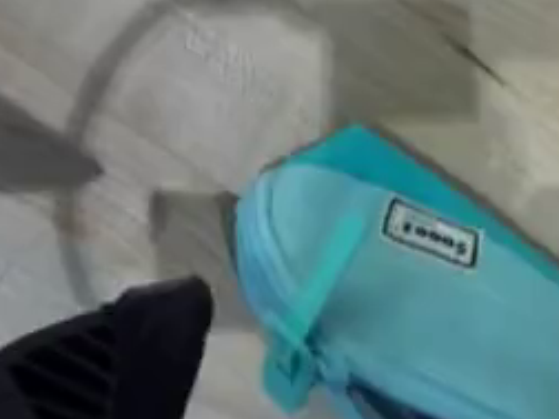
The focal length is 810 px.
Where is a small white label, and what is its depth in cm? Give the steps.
Pixel: (415, 229)
Edge pixels: (386, 216), (479, 254)
Apparent size = √((479 − 386)² + (254 − 216)²) = 100 px
Physical size ≈ 3.2 cm
Depth = focal length × physical size ÷ apparent size = 810 × 3.2 ÷ 100 = 25.9 cm
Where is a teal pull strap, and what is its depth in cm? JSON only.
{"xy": [287, 375], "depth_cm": 20.8}
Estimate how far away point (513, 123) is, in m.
0.30
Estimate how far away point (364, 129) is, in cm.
28.4
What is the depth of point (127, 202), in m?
0.29
